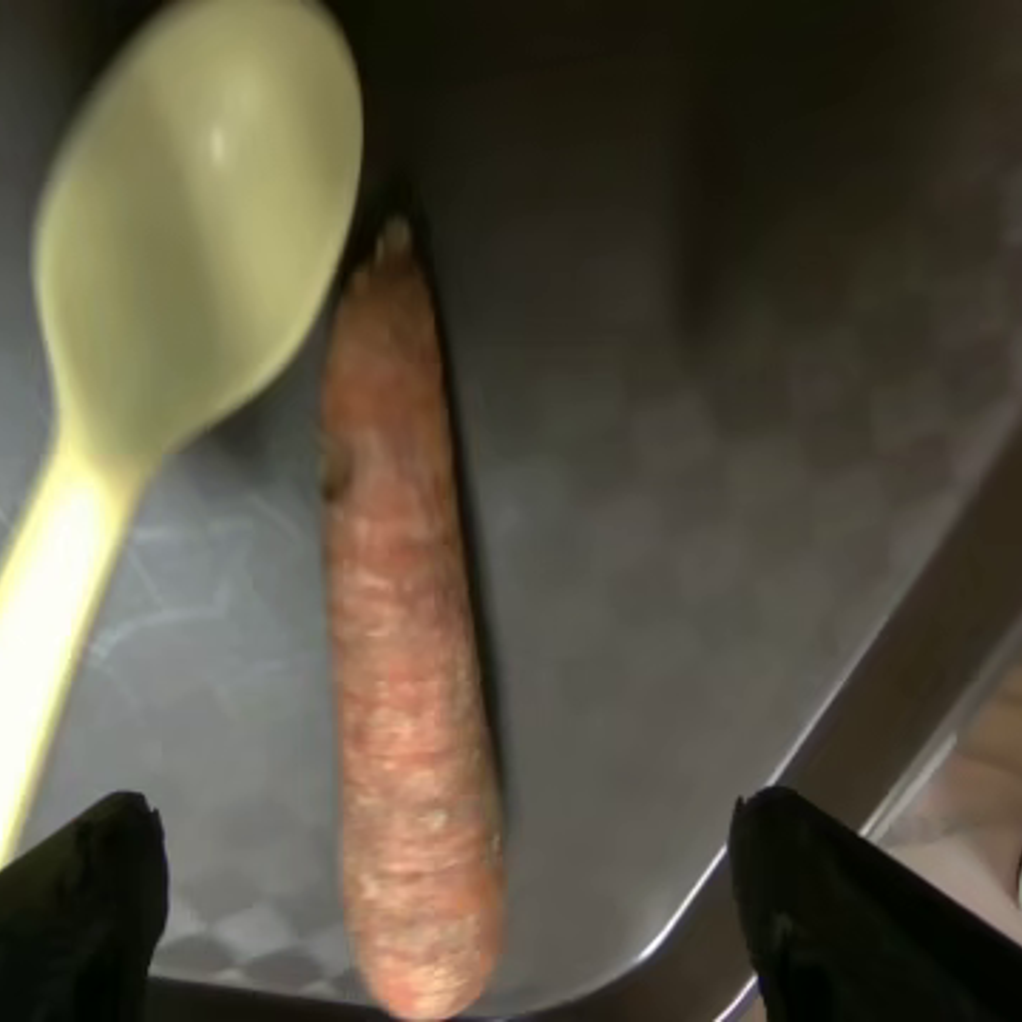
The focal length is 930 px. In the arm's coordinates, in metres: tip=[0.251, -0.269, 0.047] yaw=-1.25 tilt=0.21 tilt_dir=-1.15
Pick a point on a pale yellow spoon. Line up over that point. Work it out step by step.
Pale yellow spoon: at (202, 180)
Where the gripper would land: (383, 662)
Error right in the image ~ -0.018 m
Error up in the image ~ 0.061 m
Image right, in the arm's axes = (cos(yaw), sin(yaw)) = (cos(-1.25), sin(-1.25)) = (0.315, -0.949)
Image up, in the arm's axes = (-sin(yaw), cos(yaw)) = (0.949, 0.315)
Move = error right * image right + error up * image up = -0.018 * (0.315, -0.949) + 0.061 * (0.949, 0.315) = (0.052, 0.036) m
Goal = tip + move = (0.251, -0.269) + (0.052, 0.036) = (0.303, -0.233) m
Length of the move = sqrt(0.052**2 + 0.036**2) = 0.063 m
Already lined up (within 0.02 m)? 0.063 >= 0.02, so no
